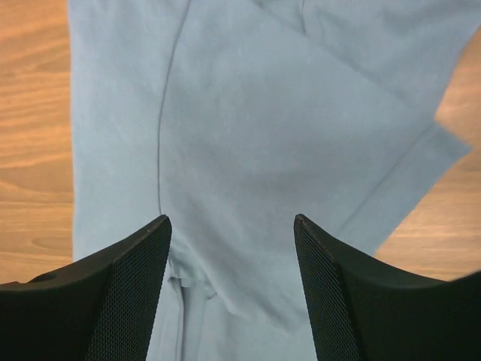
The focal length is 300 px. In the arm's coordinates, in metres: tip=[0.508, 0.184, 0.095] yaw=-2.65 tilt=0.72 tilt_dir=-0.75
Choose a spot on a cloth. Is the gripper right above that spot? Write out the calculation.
Cloth: at (233, 116)
Spot straight below the gripper: (263, 186)
Gap right in the image: about -0.023 m
Gap up in the image: about 0.053 m
Image right, in the arm's axes = (cos(yaw), sin(yaw)) = (cos(-2.65), sin(-2.65)) = (-0.882, -0.472)
Image up, in the arm's axes = (-sin(yaw), cos(yaw)) = (0.472, -0.882)
Move = gap right * image right + gap up * image up = -0.023 * (-0.882, -0.472) + 0.053 * (0.472, -0.882) = (0.045, -0.036) m
Goal = tip + move = (0.508, 0.184) + (0.045, -0.036) = (0.553, 0.148) m
Distance to move = sqrt(0.045^2 + (-0.036)^2) = 0.058 m
Lined up (within 0.02 m)? 0.058 >= 0.02, so no
